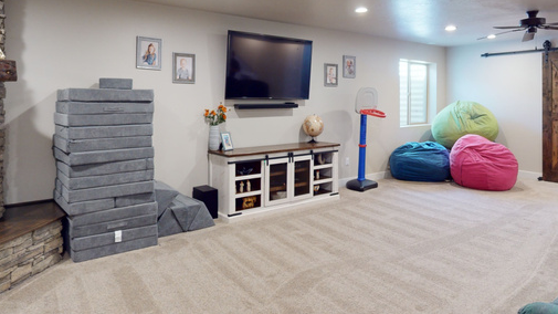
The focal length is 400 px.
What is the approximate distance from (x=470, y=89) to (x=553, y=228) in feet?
12.9

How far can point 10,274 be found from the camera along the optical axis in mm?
2899

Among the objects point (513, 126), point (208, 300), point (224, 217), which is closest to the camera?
point (208, 300)

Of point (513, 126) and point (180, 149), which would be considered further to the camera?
point (513, 126)

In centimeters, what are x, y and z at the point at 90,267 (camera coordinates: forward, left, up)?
(326, 149, -86)

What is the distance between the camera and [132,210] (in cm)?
358

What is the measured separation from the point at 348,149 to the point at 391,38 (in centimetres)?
206

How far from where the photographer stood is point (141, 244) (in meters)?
3.66

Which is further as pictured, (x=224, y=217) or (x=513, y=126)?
(x=513, y=126)

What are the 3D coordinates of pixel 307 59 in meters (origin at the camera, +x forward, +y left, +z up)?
(5.52, -0.41, 1.38)

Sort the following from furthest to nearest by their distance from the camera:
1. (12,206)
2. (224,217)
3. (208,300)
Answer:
1. (224,217)
2. (12,206)
3. (208,300)

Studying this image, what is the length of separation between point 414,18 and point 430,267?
10.6 ft

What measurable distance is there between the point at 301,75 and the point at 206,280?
11.0 ft

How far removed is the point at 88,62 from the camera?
13.2ft

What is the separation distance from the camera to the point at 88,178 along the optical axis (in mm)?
3358

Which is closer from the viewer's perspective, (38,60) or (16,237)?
(16,237)

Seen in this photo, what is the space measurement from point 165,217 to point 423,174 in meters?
4.23

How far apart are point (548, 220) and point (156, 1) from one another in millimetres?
4863

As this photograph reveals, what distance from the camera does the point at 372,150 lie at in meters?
6.69

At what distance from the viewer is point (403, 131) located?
23.4 feet

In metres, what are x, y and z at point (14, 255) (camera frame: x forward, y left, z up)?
(2.94, 1.88, -0.69)

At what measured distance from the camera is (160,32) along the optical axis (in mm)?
4431

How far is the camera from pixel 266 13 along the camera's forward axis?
16.0 feet
